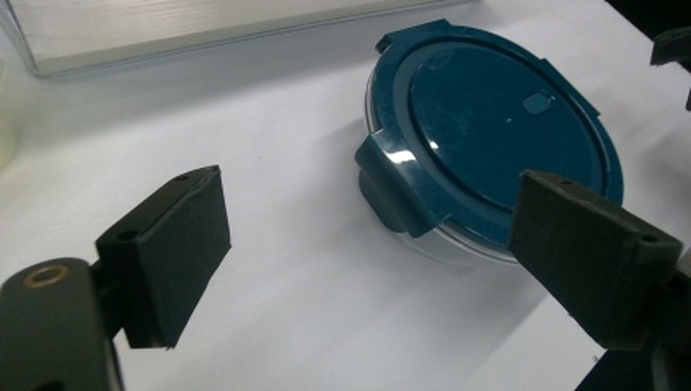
In this image, is the spot at pixel (561, 131) over 100 millimetres away from the camera? Answer in JSON. -> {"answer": true}
Is the spot at pixel (419, 282) more distant from the camera than 88 millimetres? Answer in JSON. -> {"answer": true}
The spot at pixel (199, 360) and the spot at pixel (561, 131): distance in mm? A rough figure will do. Answer in JSON. -> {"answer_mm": 219}
Estimate how far from the lens the spot at pixel (48, 230) is. Report lengths in mm. A rough figure will do. Answer in JSON. -> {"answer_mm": 164}
Work out how far the spot at pixel (419, 282) is from the spot at pixel (44, 157). Report lengths in mm. A rough figure will do. Answer in JSON. -> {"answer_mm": 210}
please estimate depth for the spot at pixel (393, 243)
Report lengths in mm. A rough figure will do. Answer in JSON. -> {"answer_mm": 213}
The spot at pixel (341, 307): how much farther than the spot at pixel (199, 360) in mm? A rough figure will do. Answer in JSON. -> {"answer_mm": 29}
